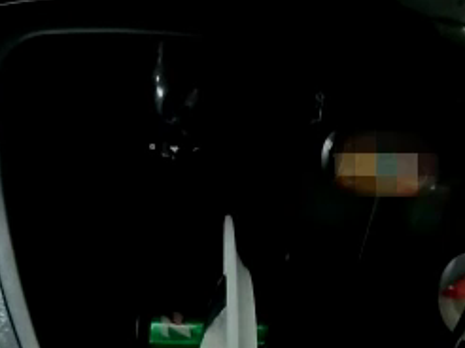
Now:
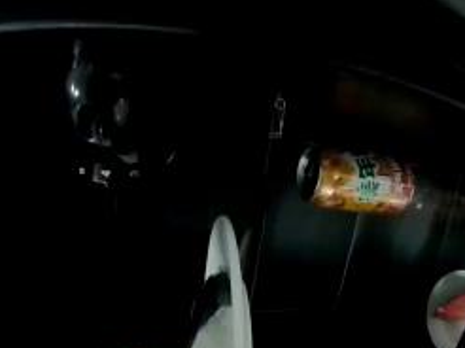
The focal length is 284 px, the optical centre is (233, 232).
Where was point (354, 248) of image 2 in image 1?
[372, 224]
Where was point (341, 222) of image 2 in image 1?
[360, 199]
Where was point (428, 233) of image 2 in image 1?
[442, 210]
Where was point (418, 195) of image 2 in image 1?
[433, 179]
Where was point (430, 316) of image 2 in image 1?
[440, 293]
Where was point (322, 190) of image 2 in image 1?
[343, 171]
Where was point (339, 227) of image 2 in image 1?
[359, 203]
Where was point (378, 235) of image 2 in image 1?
[394, 214]
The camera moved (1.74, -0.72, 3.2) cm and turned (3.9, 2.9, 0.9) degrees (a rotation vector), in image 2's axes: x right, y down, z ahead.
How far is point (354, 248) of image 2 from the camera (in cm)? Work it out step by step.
In image 1: (372, 224)
Lens distortion: too large to triangulate
Depth ≈ 37.5 cm
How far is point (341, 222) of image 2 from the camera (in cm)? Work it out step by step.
In image 1: (360, 199)
Lens distortion: too large to triangulate
Depth ≈ 35.7 cm
